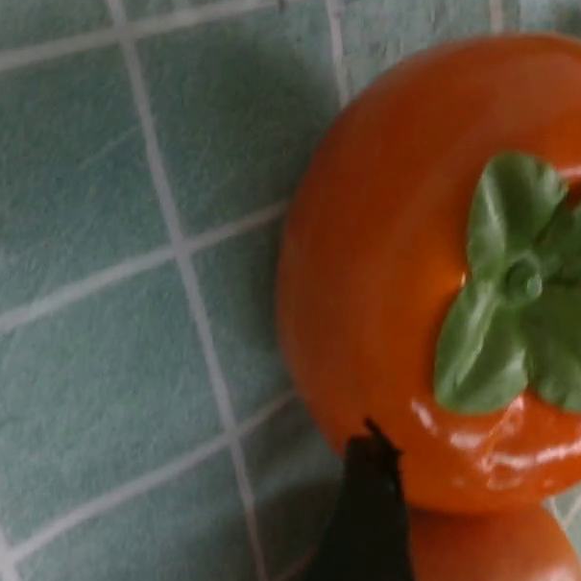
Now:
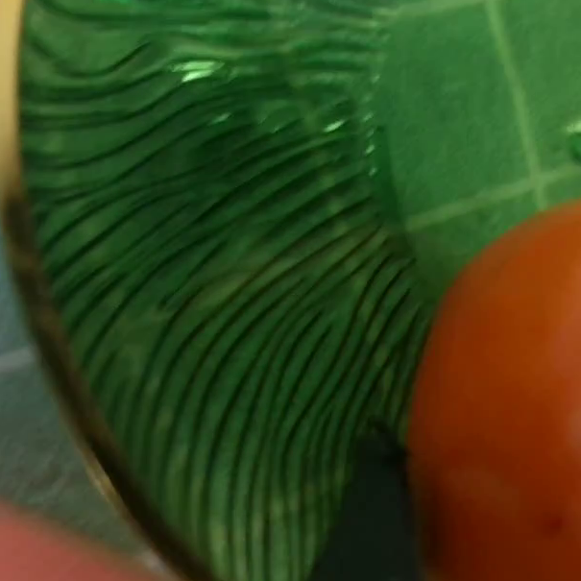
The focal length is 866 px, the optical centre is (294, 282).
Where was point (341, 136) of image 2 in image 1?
out of view
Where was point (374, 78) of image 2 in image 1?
out of view
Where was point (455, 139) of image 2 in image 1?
out of view
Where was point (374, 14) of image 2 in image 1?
out of view
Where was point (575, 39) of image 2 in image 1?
out of view
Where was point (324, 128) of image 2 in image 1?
out of view
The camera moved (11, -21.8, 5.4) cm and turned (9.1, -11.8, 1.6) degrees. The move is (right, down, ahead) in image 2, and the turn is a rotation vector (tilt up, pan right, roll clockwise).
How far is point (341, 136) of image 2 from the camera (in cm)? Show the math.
Same point in image 1: out of view, so can't triangulate
Depth by eye ≈ 16.6 cm
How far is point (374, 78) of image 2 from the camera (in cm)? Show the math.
Same point in image 1: out of view, so can't triangulate
Depth by eye ≈ 17.0 cm
